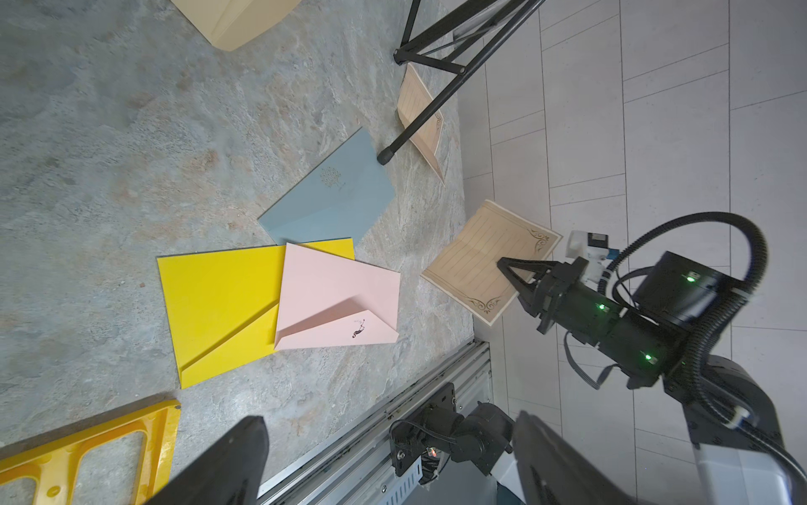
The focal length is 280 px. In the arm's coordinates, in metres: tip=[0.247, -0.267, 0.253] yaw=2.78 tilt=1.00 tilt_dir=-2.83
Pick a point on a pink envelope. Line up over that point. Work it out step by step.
Pink envelope: at (337, 307)
Going straight down, the gripper lands at: (181, 344)
Error right in the image ≈ 0.167 m
Error up in the image ≈ 0.022 m
Image right, in the arm's axes = (cos(yaw), sin(yaw)) = (cos(2.78), sin(2.78)) = (-0.935, 0.354)
Image up, in the arm's axes = (-sin(yaw), cos(yaw)) = (-0.354, -0.935)
Move = error right × image right + error up × image up = 0.167 × (-0.935, 0.354) + 0.022 × (-0.354, -0.935) = (-0.164, 0.039) m
New position = tip + move = (0.247, -0.267) + (-0.164, 0.039) = (0.083, -0.228) m
Distance to move = √((-0.164)² + 0.039²) = 0.169 m
Lined up to begin with (within 0.02 m)? 0.169 ≥ 0.02, so no
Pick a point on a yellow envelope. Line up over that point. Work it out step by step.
Yellow envelope: at (220, 288)
Going straight down, the gripper lands at: (181, 344)
Error right in the image ≈ 0.029 m
Error up in the image ≈ 0.046 m
Image right, in the arm's axes = (cos(yaw), sin(yaw)) = (cos(2.78), sin(2.78)) = (-0.935, 0.354)
Image up, in the arm's axes = (-sin(yaw), cos(yaw)) = (-0.354, -0.935)
Move = error right × image right + error up × image up = 0.029 × (-0.935, 0.354) + 0.046 × (-0.354, -0.935) = (-0.043, -0.033) m
New position = tip + move = (0.247, -0.267) + (-0.043, -0.033) = (0.204, -0.300) m
Distance to move = √((-0.043)² + (-0.033)²) = 0.054 m
Lined up to begin with (within 0.02 m)? 0.054 ≥ 0.02, so no
